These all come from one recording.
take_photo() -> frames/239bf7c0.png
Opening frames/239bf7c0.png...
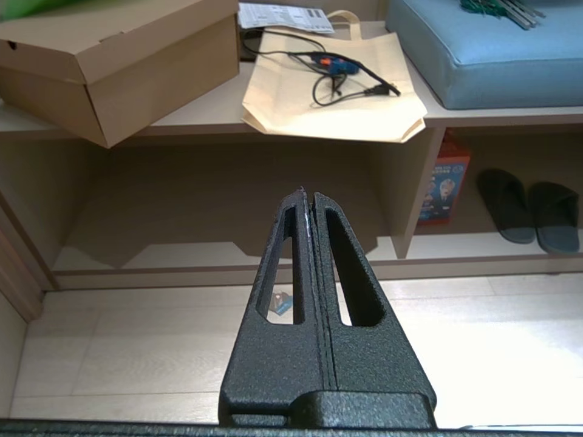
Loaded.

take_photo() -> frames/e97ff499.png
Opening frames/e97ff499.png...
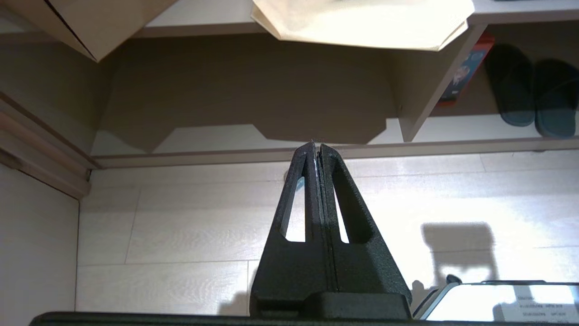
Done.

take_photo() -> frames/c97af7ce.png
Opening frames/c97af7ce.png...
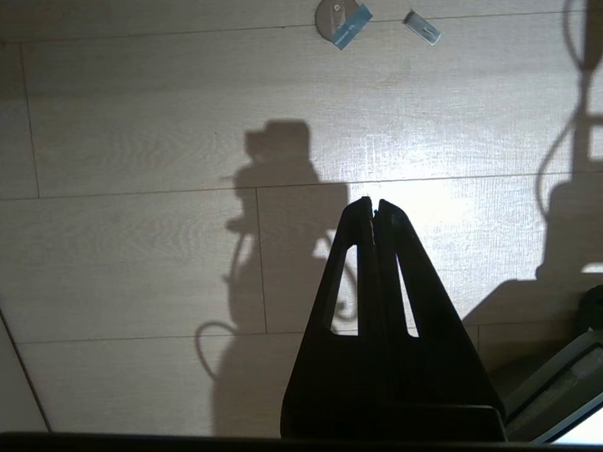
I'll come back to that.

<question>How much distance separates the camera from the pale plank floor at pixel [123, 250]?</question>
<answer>~57.2 centimetres</answer>
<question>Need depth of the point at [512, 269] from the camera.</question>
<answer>~52.2 centimetres</answer>
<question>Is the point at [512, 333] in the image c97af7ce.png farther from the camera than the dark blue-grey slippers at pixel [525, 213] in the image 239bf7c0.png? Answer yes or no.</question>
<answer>no</answer>
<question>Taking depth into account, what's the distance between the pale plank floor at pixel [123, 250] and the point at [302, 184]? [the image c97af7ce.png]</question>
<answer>~25.9 centimetres</answer>
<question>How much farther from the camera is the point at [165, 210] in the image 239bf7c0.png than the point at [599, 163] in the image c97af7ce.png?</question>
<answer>51.7 centimetres</answer>
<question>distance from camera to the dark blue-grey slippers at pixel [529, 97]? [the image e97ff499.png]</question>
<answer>~75.9 centimetres</answer>
